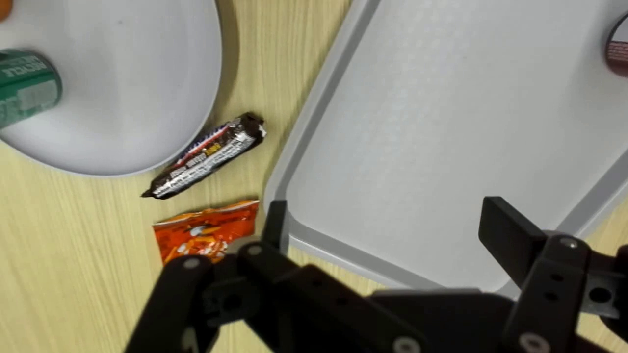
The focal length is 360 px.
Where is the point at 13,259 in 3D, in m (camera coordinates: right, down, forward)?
(-0.356, 0.102, 0.419)

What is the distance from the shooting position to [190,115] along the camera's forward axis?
1.088 feet

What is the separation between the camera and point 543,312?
7.6 cm

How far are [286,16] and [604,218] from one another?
353 millimetres

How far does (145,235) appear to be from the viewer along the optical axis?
39.8cm

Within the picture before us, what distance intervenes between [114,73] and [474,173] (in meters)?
0.350

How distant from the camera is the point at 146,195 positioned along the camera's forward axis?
13.55 inches

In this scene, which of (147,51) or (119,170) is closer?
(147,51)

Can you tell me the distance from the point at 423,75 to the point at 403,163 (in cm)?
8.5

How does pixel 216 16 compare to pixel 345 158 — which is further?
pixel 345 158

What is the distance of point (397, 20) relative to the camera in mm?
297

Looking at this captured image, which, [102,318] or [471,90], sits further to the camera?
[102,318]

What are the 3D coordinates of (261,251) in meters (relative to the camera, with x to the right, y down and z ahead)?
(-0.017, 0.024, 0.111)

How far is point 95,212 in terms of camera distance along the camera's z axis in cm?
38.9

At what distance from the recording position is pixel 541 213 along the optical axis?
362 mm

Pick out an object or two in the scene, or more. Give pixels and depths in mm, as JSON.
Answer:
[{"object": "dark chocolate bar", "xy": [208, 157], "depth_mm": 333}, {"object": "orange snack bag", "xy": [208, 230], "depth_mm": 354}, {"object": "grey tray", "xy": [343, 255], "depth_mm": 381}]

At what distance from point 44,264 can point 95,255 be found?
0.066 meters

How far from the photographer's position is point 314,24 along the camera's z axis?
30.4 cm
